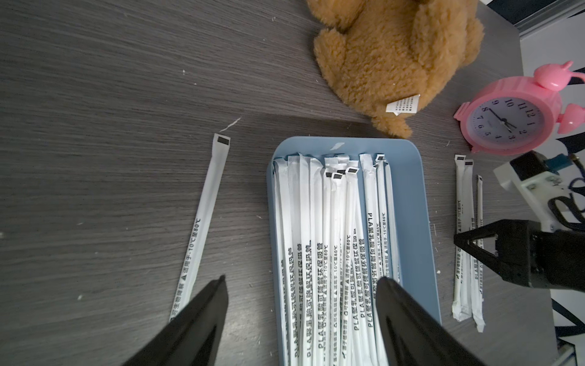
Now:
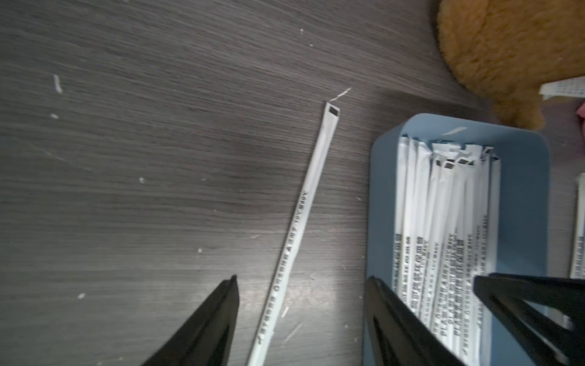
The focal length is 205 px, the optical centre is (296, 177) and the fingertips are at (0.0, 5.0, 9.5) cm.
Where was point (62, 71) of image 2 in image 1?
out of view
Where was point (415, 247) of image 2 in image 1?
[316, 253]
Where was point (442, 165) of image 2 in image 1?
[332, 176]
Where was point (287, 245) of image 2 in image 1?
[182, 274]
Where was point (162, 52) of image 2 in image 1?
[24, 103]
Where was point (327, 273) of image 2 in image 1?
[233, 293]
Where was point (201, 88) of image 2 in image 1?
[73, 134]
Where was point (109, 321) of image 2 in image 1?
out of view
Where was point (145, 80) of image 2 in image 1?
[1, 133]
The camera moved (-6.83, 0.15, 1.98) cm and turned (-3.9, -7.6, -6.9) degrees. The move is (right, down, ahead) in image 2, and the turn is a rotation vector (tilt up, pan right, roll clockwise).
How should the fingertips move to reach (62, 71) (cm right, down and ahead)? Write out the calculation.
In image 1: out of view, so can't triangulate
Depth by eye ≈ 12.2 cm
Right of the camera ≈ -14.0 cm
Down from the camera ≈ -5.9 cm
Offset = (right, down, depth) - fingertips = (-14.0, -5.9, 12.2) - (0.0, 5.0, 9.5) = (-14.0, -10.9, 2.7) cm
Between the fingers? no
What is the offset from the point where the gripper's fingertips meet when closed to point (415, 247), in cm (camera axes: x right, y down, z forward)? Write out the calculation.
In image 1: (316, 253)
Lens distortion: small
Without the rotation = (316, 253) rotated by (3.9, 7.6, 6.9) degrees = (335, 242)
Disparity in x = 335 - 415 = -80 px
Pixels from centre = 335 - 296 = 39 px
Depth = (focal length * move right - pixels from centre * move ahead) / disparity = (205 * (-6.83) - 39 * 1.98) / (-80) = (-1400.15 - 77.22) / (-80) = -1477.37 / (-80) = 18.5 cm
Right of the camera ≈ 10.7 cm
Down from the camera ≈ 5.9 cm
Offset = (right, down, depth) - fingertips = (10.7, 5.9, 18.5) - (0.0, 5.0, 9.5) = (10.7, 0.9, 9.0) cm
Between the fingers? no
